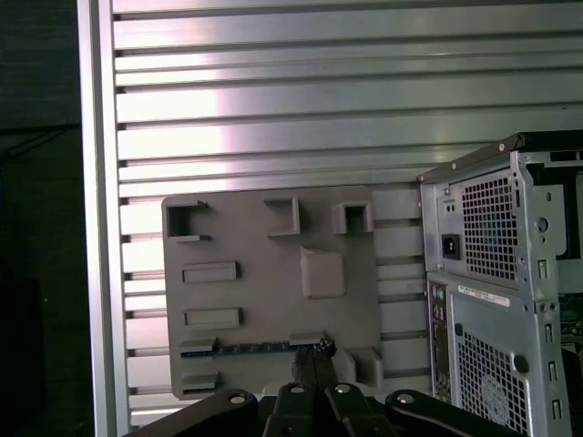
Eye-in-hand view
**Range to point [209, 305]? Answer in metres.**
Point [209, 305] sits about 0.368 m away.

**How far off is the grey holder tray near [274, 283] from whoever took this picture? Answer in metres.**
It's about 0.370 m away.

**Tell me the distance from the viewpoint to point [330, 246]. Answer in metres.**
It's 0.374 m away.

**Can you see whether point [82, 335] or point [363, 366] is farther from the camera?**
It would be point [82, 335].

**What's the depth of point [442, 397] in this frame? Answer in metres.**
The depth is 0.348 m.

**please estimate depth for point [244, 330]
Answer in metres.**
0.368 m, roughly.

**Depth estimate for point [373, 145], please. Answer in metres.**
It's roughly 0.383 m from the lens.

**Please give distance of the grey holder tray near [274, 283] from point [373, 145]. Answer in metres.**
The distance is about 0.179 m.

